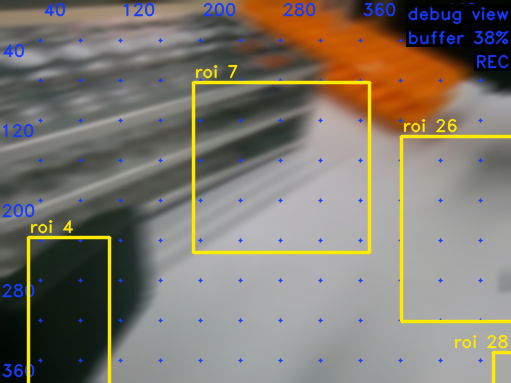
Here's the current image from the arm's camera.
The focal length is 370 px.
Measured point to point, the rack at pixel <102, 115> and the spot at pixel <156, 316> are 91 mm apart.
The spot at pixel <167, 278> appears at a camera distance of 190 mm.
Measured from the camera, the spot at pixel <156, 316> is 174 mm away.
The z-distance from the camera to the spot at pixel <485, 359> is 180 mm.
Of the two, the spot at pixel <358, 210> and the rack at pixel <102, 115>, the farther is the spot at pixel <358, 210>.
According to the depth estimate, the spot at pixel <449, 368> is 174 mm from the camera.
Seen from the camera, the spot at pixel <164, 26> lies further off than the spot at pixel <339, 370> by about 76 mm.
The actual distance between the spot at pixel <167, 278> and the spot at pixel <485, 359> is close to 168 mm.
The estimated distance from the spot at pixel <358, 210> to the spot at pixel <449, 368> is 112 mm.
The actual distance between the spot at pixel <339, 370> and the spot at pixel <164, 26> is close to 222 mm.
